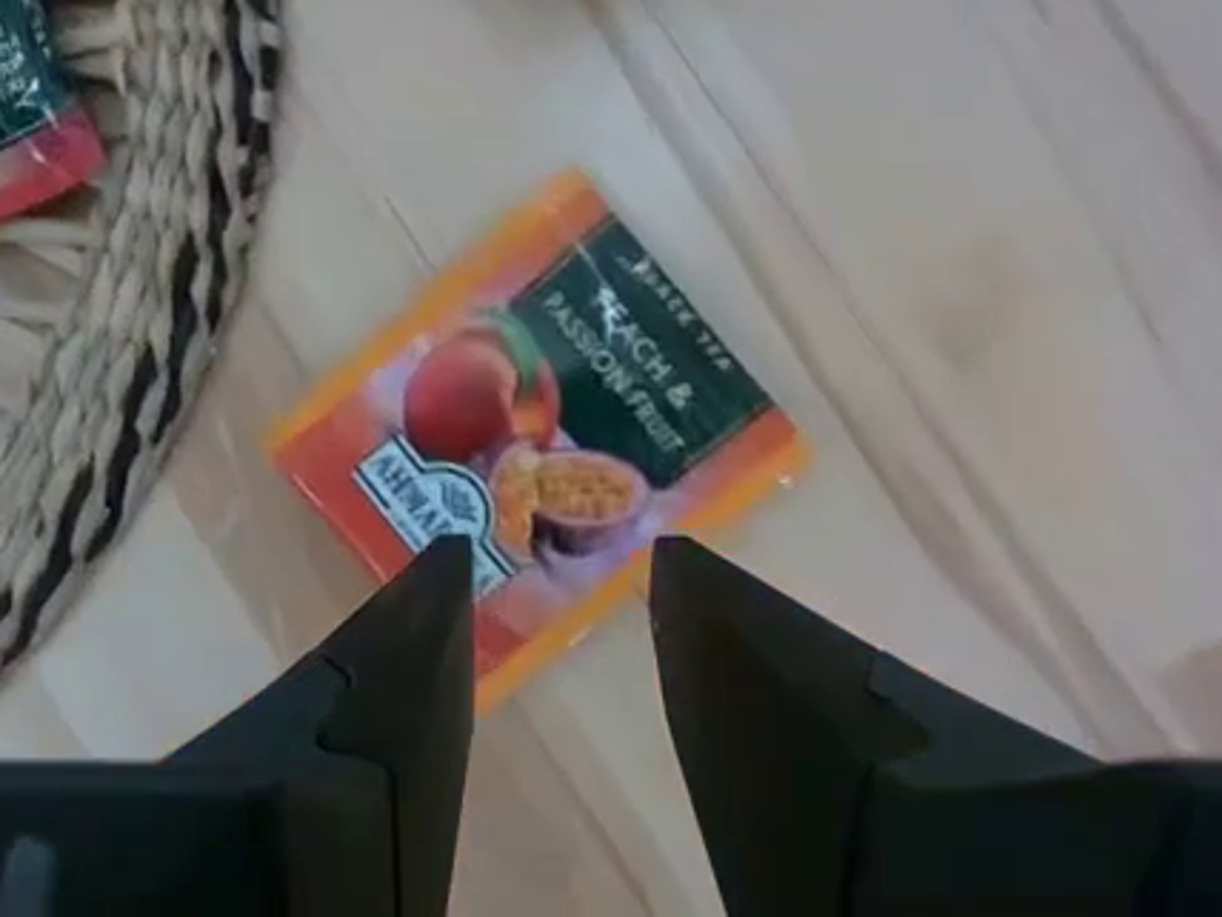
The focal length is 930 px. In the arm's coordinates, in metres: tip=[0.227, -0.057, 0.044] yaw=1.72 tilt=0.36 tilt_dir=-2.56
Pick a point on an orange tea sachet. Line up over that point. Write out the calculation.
Orange tea sachet: pixel (549, 421)
Going straight down, the gripper lands at: (582, 505)
Gap right in the picture: about -0.006 m
Gap up in the picture: about 0.015 m
Picture right, in the arm's axes = (cos(yaw), sin(yaw)) = (cos(1.72), sin(1.72)) = (-0.149, 0.989)
Picture up, in the arm's axes = (-sin(yaw), cos(yaw)) = (-0.989, -0.149)
Move = gap right * picture right + gap up * picture up = -0.006 * (-0.149, 0.989) + 0.015 * (-0.989, -0.149) = (-0.014, -0.008) m
Target = tip + move = (0.227, -0.057) + (-0.014, -0.008) = (0.213, -0.065) m
Length of the move = sqrt((-0.014)^2 + (-0.008)^2) = 0.016 m
Lined up before moving (within 0.02 m)? 0.016 < 0.02, so yes
